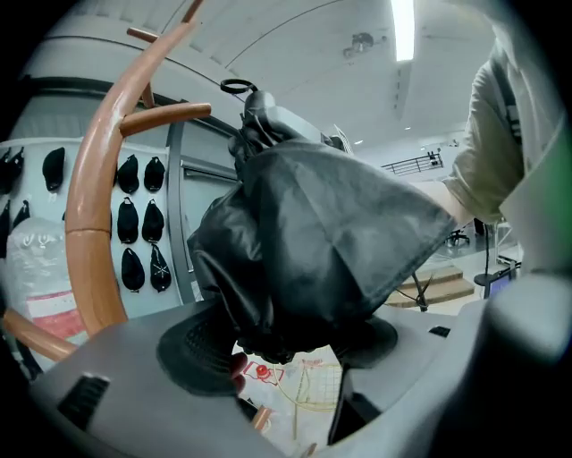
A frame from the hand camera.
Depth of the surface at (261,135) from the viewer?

I'd say 99 mm.

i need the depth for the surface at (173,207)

718 mm from the camera.

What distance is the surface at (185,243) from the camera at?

Roughly 759 mm from the viewpoint.

